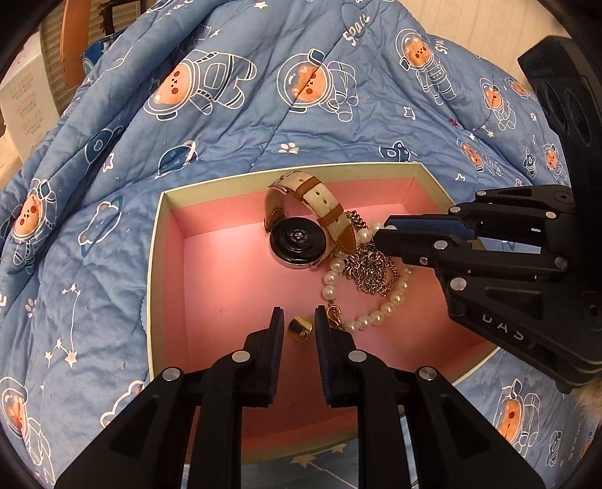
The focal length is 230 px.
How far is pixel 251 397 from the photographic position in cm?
6.5

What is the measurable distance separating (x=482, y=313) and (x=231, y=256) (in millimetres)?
150

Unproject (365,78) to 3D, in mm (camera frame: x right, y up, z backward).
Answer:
(84, 225, -225)

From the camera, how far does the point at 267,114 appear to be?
21.2cm

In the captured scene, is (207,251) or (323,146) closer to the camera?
(207,251)

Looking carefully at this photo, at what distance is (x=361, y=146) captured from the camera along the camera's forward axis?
0.807 feet

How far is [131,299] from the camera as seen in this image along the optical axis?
13.0cm

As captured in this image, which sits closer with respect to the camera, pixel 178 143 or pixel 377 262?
pixel 377 262

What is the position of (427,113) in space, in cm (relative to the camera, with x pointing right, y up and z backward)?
(20.1, 22.1, -27.3)

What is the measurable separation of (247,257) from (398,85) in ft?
1.049

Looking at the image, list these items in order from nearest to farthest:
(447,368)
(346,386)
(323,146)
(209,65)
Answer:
(346,386) < (447,368) < (209,65) < (323,146)

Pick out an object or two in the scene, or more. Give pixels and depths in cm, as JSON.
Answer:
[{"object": "watch", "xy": [299, 241], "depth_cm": 15.8}, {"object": "bed", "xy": [263, 113], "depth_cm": 21.1}, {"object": "pink box", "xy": [210, 270], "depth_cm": 15.0}, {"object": "gold charm", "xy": [300, 328], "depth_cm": 13.1}]

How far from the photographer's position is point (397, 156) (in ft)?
0.809

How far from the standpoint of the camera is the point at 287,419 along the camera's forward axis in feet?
0.345

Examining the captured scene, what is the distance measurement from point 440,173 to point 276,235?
22.8 centimetres

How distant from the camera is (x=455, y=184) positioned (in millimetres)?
231

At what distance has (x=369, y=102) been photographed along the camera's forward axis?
0.241 meters

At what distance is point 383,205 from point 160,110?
0.231 m
